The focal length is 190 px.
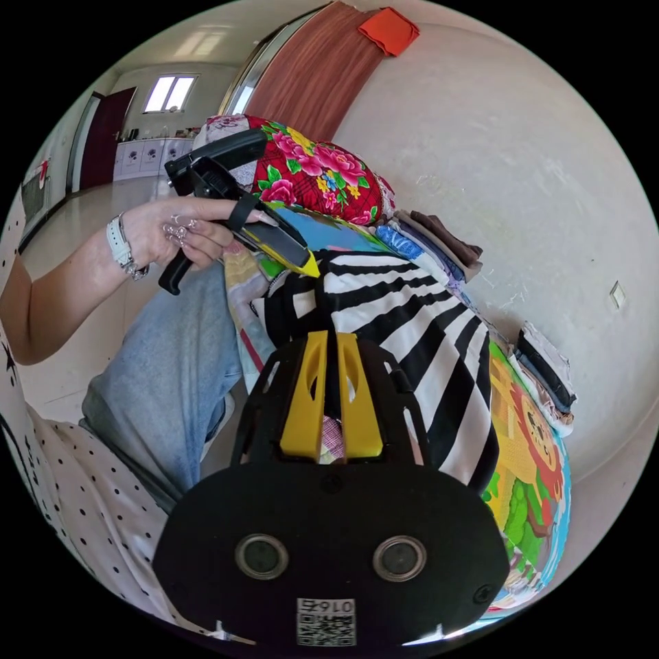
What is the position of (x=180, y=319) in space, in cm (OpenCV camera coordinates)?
(-24.8, -2.7, 25.9)

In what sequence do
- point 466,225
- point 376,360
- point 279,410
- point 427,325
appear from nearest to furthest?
point 279,410 < point 376,360 < point 427,325 < point 466,225

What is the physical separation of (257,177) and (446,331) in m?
0.661

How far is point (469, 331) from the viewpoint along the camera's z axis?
1.553 ft

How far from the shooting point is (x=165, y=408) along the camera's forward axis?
0.686 feet

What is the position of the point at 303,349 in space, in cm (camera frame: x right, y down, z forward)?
(-1.5, 0.7, 10.0)

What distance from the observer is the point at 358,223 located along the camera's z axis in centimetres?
83.4

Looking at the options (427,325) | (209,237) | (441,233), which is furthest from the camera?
(441,233)

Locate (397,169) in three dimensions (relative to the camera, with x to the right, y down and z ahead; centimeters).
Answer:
(41.7, -105.8, 91.2)

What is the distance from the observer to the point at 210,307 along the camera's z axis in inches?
11.71

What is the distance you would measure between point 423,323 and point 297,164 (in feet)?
2.244

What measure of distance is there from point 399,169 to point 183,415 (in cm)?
150.1

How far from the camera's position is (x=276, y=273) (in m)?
0.286

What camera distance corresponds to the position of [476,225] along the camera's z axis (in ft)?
2.513

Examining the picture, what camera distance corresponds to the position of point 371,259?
0.471 meters

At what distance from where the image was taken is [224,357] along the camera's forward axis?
1.113ft

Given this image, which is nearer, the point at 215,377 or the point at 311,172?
the point at 215,377

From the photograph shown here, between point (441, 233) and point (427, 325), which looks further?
point (441, 233)

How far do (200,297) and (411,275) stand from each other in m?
0.561

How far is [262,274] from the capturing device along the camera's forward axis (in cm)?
29.9

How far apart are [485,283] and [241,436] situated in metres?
1.213

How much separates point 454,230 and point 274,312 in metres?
1.125

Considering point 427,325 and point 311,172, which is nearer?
point 427,325
